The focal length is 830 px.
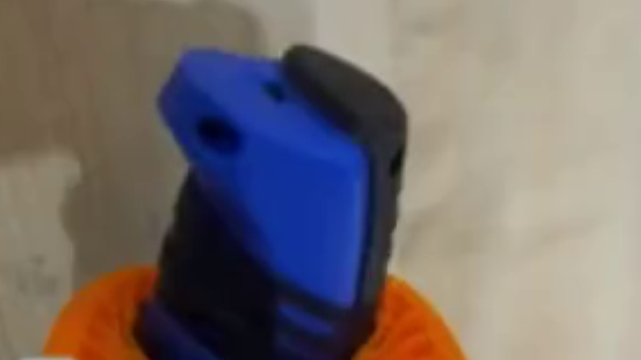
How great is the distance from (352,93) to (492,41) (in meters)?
0.148

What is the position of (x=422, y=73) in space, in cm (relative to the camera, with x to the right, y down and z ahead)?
(3.2, -3.4, 27.4)

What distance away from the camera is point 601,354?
1.254 feet

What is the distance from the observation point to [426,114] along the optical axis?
28.1cm

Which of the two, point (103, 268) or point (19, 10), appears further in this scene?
point (103, 268)

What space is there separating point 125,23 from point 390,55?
0.085 meters

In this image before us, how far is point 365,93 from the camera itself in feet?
0.490

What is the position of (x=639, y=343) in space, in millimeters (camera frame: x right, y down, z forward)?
(145, 75, 392)

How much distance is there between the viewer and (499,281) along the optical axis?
0.332 meters

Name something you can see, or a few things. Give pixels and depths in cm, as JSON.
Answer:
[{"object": "screwdriver", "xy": [270, 195], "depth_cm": 13.8}]

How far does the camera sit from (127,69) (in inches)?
9.00

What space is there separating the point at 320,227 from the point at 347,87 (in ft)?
0.087

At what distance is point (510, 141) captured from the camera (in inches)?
11.95

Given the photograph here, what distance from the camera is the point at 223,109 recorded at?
13.7cm

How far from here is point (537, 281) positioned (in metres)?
0.342

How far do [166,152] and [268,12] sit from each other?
50 millimetres

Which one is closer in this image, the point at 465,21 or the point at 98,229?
the point at 98,229

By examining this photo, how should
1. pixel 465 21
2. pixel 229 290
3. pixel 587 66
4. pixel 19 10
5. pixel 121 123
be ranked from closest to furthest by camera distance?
pixel 229 290 → pixel 19 10 → pixel 121 123 → pixel 465 21 → pixel 587 66
